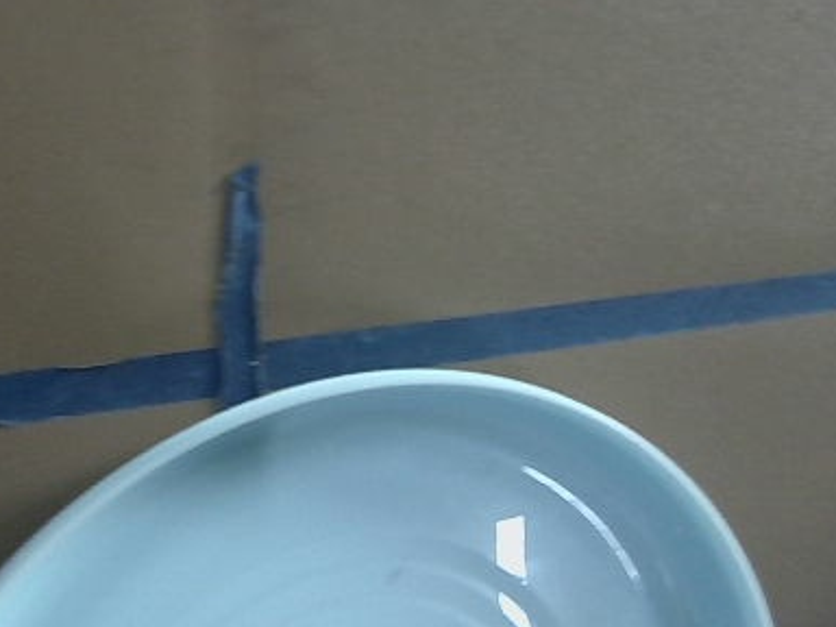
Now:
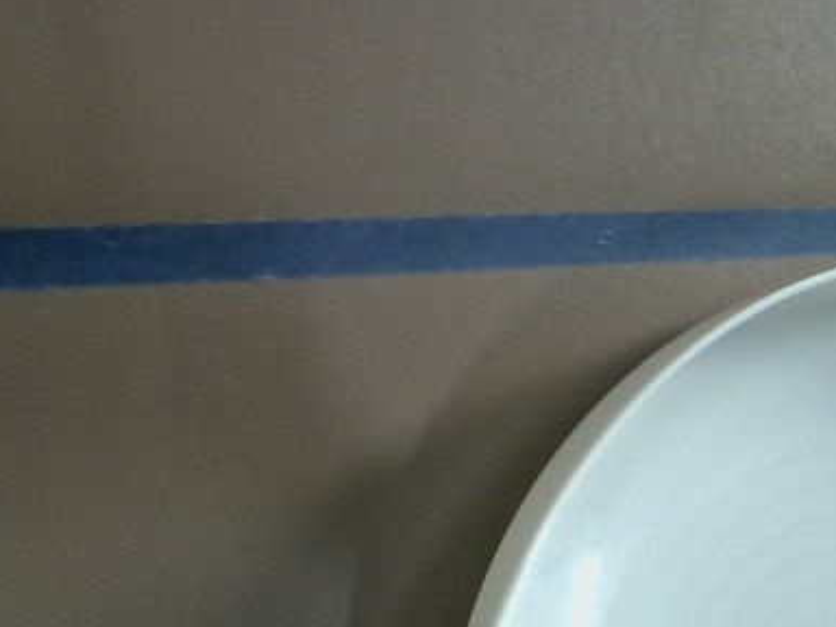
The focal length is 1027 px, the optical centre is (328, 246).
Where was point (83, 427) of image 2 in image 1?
[805, 404]
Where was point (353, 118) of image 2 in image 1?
out of view
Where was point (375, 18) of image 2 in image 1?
out of view
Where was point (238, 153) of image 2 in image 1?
out of view
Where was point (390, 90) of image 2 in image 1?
out of view
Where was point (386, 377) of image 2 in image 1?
out of view
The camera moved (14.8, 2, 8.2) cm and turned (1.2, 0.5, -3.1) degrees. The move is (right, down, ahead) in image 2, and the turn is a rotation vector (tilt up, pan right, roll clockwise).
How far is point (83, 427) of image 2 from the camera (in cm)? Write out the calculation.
In image 1: (805, 404)
Lens distortion: small
With the camera's turn undone = (805, 404) rotated by (-1.2, -0.5, 3.1) degrees = (786, 451)
Disparity in x = 786 − 83 = 703 px
Pixels from centre = 786 − 328 = 458 px
Depth = (focal length × move right − pixels from centre × move ahead) / disparity = (1027 × 14.8 − 458 × 8.2) / 703 = (15199.6 − 3755.6) / 703 = 11444 / 703 = 16.3 cm
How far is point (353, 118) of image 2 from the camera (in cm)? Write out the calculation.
In image 1: out of view, so can't triangulate
Estimated depth ≈ 17.2 cm
